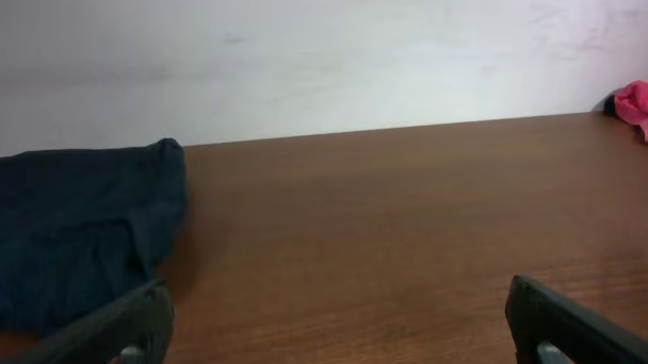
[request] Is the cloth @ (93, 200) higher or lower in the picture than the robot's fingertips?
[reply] higher
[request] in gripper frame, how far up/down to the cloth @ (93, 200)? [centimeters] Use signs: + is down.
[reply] 11.8
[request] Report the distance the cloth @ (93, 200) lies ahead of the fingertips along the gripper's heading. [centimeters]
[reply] 24.9
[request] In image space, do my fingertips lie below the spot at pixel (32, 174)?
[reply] yes
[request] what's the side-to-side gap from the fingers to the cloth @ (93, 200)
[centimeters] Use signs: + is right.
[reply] -27.0
